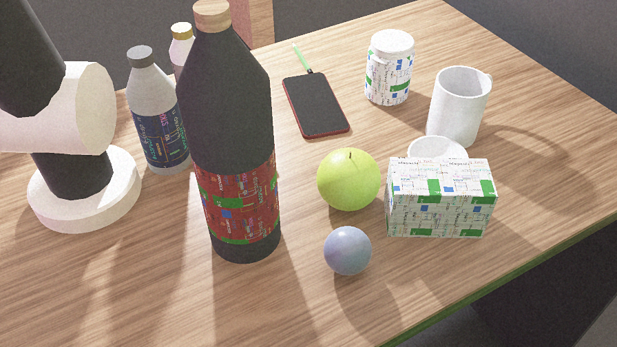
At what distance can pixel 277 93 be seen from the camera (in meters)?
0.845

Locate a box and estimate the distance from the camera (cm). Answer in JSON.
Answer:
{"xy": [438, 197], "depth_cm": 58.4}

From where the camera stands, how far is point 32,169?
0.727 meters

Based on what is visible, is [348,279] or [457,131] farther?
[457,131]

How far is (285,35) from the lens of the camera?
8.370 ft

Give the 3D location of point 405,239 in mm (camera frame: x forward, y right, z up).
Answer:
(638, 122, -82)

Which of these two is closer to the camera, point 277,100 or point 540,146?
point 540,146

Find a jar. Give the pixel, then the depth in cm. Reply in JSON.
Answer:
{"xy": [389, 67], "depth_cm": 76.1}

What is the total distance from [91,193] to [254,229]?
0.747 ft

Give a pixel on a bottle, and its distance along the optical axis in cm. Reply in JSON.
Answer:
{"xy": [230, 137], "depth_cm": 46.7}

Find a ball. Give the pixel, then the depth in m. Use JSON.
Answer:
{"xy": [348, 250], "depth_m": 0.564}

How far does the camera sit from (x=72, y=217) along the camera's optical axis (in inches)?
24.50

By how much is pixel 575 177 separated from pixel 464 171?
0.694 ft

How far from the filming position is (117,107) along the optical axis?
32.36 inches

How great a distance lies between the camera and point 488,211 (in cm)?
59.8

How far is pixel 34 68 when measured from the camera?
49.5 cm

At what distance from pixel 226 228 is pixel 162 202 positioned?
6.20 inches

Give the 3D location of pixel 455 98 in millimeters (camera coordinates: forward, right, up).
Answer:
(686, 198, 102)

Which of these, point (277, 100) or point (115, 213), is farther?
point (277, 100)

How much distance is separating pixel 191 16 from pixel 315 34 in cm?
191.2

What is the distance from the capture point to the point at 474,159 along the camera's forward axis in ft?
2.039
